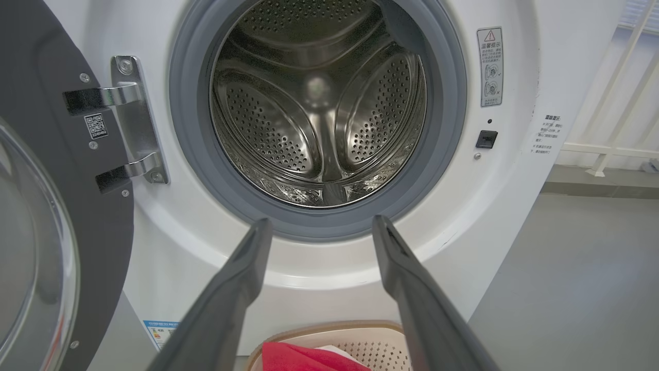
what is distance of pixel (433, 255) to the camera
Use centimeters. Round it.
35 centimeters
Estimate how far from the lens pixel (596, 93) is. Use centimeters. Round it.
98 centimeters
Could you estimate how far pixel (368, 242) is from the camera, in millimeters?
354 millimeters
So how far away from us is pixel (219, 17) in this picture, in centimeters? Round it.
21 centimeters
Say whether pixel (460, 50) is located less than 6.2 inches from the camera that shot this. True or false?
False
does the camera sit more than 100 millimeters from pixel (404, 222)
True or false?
True
